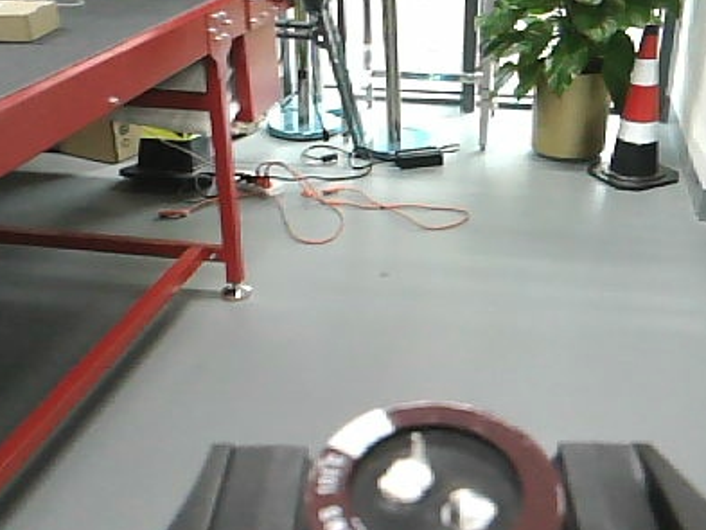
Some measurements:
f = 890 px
the spot at pixel (x=180, y=257) to the cylindrical capacitor near (x=432, y=521) straight line (m)	2.28
the spot at pixel (x=299, y=250) → the spot at pixel (x=626, y=164) length (m)	1.15
straight-line distance the spot at pixel (x=184, y=18) to the spot at pixel (x=232, y=72) (m)	0.37
the spot at pixel (x=232, y=72) camera distance (m)	2.30
the spot at pixel (x=121, y=435)–the spot at pixel (x=476, y=521) distance (m)	1.88
